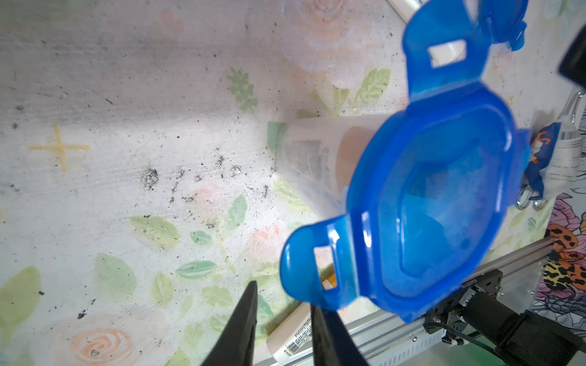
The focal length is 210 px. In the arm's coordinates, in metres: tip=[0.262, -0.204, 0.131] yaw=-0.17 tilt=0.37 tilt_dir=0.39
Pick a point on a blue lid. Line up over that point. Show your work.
Blue lid: pixel (448, 150)
Spot straight below the gripper: (248, 197)
Gap right in the picture ≈ 0.055 m
Gap up in the picture ≈ 0.063 m
Picture right, in the arm's axes = (cos(yaw), sin(yaw)) = (cos(-0.17), sin(-0.17)) = (0.986, -0.169)
Picture up, in the arm's axes = (-sin(yaw), cos(yaw)) = (0.169, 0.986)
Move = gap right * picture right + gap up * picture up = 0.055 * (0.986, -0.169) + 0.063 * (0.169, 0.986) = (0.065, 0.053) m
New position = tip + move = (0.262, -0.204) + (0.065, 0.053) = (0.327, -0.151) m
Distance to move = sqrt(0.065^2 + 0.053^2) = 0.084 m
Lined up before the move (within 0.02 m)? 0.084 >= 0.02, so no
